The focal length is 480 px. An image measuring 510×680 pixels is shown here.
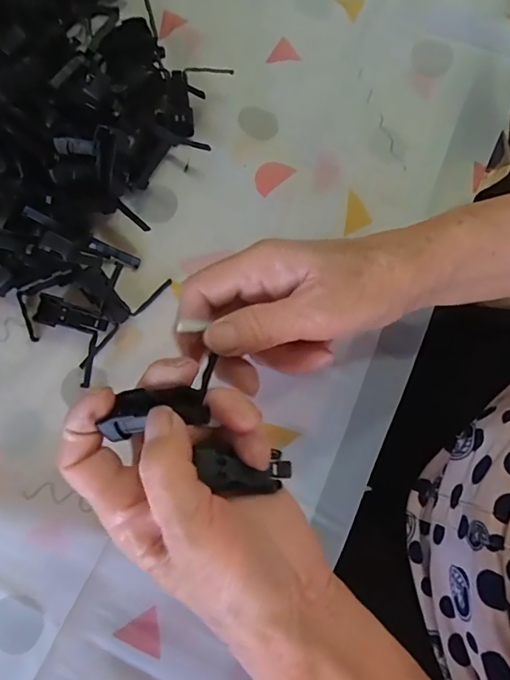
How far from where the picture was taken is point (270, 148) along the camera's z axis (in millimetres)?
367

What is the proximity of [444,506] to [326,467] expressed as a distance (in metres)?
0.112

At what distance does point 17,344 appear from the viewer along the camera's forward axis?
0.331 metres

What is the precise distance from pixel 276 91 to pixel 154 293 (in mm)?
188

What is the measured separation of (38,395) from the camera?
319mm

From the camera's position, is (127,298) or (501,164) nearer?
(127,298)

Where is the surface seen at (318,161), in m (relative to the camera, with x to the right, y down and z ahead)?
(0.048, -0.136, 0.366)

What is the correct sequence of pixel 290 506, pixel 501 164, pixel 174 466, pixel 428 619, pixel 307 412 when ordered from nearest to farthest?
pixel 174 466, pixel 290 506, pixel 307 412, pixel 428 619, pixel 501 164

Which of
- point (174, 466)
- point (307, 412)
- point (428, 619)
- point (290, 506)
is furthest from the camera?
point (428, 619)

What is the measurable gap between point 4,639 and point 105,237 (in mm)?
262

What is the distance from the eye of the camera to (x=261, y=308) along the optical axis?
23.5 cm

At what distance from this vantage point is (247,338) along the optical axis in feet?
0.768

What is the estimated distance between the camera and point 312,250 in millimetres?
238

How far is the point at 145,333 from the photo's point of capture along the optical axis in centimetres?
33.5

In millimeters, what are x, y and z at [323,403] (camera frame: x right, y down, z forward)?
(46, 42, 318)

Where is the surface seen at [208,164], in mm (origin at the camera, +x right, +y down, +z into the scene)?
(-35, -133, 364)

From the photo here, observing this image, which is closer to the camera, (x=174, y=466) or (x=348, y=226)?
(x=174, y=466)

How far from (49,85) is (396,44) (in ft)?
0.861

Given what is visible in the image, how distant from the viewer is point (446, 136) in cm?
36.9

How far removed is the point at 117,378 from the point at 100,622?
14.4cm

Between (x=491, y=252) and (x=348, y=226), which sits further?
(x=348, y=226)

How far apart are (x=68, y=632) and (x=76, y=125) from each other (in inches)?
12.69

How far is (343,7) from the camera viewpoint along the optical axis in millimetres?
401
